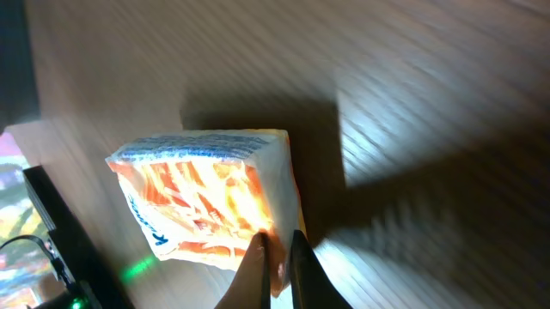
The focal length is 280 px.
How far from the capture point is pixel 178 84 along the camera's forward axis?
124 millimetres

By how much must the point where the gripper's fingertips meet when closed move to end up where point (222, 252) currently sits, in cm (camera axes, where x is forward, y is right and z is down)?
(0.4, -1.8, 0.0)

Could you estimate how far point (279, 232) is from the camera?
0.267 feet

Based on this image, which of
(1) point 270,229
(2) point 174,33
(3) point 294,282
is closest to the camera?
(3) point 294,282

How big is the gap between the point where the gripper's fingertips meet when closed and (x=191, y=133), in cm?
5.2

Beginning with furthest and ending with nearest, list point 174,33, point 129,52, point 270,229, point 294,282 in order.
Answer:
point 129,52, point 174,33, point 270,229, point 294,282

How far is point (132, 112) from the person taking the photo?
16.0 cm

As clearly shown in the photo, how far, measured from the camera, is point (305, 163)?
0.093m

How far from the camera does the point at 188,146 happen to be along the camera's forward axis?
88 mm

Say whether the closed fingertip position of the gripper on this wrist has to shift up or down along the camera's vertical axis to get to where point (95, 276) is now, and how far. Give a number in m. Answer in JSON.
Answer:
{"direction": "down", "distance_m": 0.107}

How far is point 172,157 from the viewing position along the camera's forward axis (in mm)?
88

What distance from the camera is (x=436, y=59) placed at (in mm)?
61

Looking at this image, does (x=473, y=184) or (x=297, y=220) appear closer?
(x=473, y=184)

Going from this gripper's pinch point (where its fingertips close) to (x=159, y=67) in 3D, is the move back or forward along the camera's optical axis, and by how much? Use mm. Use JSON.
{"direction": "forward", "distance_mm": 34}

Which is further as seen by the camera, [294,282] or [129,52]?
[129,52]

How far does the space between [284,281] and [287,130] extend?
0.155 feet

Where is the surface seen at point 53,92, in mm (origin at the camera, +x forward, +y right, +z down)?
(244, -193, -54)

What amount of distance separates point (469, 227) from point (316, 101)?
0.166ft

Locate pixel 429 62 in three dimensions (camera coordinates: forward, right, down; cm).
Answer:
(6.2, 3.5, -2.0)

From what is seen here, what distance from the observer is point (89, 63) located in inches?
6.98

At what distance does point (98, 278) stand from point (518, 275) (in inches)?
14.95

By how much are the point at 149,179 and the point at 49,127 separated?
27.3cm

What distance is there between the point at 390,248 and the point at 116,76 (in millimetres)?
164

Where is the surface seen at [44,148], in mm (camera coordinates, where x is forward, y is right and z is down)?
(337, -279, -7)

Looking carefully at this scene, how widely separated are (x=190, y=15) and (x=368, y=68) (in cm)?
7.2

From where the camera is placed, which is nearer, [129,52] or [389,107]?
[389,107]

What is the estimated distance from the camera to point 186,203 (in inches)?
3.74
